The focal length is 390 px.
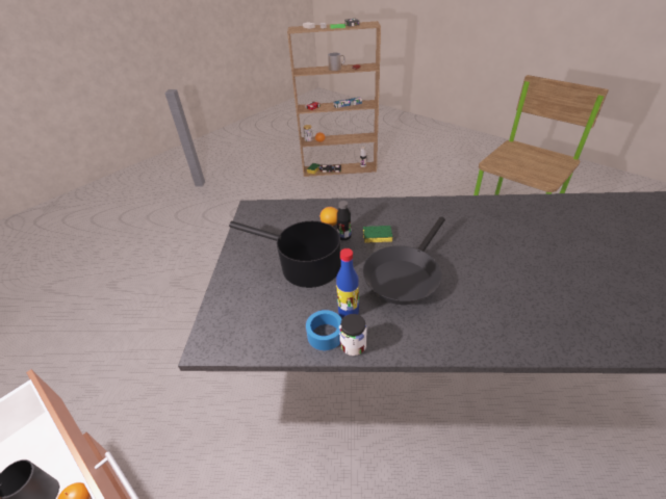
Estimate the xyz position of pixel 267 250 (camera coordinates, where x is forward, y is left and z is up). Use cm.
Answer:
(136.7, 22.8, -0.2)

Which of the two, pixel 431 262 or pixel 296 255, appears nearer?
pixel 431 262

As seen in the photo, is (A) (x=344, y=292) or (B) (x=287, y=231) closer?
(A) (x=344, y=292)

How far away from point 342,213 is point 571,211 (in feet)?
2.839

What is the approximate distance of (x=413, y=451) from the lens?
1.523m

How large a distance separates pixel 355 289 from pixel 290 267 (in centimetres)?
23.7

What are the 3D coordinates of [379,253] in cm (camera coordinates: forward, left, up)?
(127.1, -15.1, -1.2)

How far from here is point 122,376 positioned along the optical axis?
6.026ft

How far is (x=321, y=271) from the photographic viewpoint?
3.880ft

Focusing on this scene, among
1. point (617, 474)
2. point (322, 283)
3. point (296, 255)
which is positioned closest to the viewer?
point (322, 283)

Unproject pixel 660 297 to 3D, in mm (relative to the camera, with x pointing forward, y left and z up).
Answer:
(1124, -944, -140)

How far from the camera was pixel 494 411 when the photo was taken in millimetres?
1628

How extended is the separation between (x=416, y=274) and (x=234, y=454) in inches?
40.71

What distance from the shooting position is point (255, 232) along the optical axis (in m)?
1.246

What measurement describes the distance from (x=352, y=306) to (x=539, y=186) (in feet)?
4.960

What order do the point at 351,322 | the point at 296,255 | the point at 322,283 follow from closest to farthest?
the point at 351,322 < the point at 322,283 < the point at 296,255

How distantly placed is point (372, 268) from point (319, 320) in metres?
0.265

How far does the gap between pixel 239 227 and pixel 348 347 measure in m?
0.530

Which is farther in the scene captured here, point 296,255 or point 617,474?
point 617,474

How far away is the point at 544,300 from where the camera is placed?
3.726 ft

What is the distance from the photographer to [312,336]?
1023 mm

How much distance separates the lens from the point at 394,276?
123.6 centimetres

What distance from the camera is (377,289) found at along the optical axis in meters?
1.196
